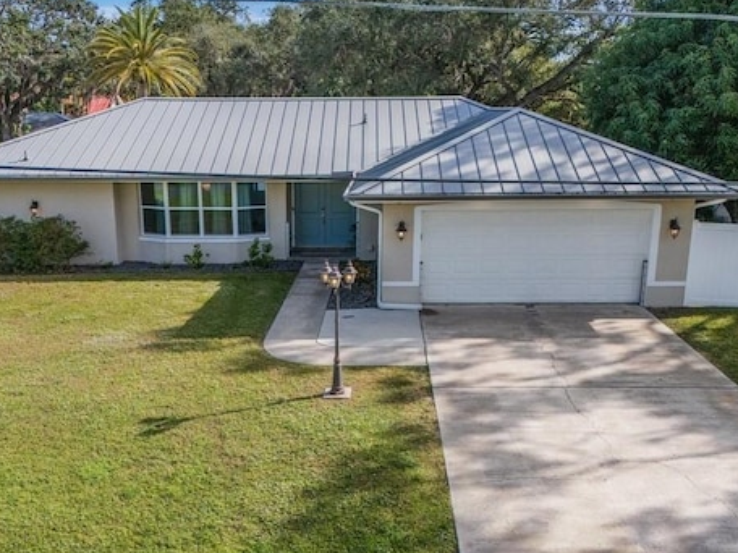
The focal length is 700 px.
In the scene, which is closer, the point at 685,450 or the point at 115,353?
the point at 685,450

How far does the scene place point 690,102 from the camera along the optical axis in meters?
15.4

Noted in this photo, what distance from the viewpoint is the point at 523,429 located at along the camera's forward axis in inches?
310

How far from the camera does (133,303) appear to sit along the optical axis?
1310 centimetres

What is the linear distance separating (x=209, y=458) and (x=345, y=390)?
7.37 feet

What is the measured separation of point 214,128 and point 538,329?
32.7 feet

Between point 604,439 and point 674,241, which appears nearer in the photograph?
point 604,439

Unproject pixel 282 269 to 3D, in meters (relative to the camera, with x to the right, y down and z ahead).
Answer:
(-2.04, -0.16, 16.34)

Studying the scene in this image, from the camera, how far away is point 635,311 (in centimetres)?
1271

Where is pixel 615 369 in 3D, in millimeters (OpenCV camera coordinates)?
(3403, 1295, 9858)

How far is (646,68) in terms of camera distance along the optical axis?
16.2 meters

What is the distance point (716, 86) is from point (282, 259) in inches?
393

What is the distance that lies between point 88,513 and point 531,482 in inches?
161

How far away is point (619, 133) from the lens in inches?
640

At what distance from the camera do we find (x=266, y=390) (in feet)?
29.1

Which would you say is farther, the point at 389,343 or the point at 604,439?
the point at 389,343

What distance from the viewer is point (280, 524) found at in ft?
19.4

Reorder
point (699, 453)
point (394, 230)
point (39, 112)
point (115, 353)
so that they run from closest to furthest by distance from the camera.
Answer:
point (699, 453) → point (115, 353) → point (394, 230) → point (39, 112)

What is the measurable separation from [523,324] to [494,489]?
561 centimetres

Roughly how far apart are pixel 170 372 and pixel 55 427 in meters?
1.97

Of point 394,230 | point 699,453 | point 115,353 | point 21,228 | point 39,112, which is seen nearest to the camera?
point 699,453

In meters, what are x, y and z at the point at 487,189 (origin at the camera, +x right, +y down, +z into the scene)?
(1.96, -1.42, 11.77)

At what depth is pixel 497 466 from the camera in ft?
23.0
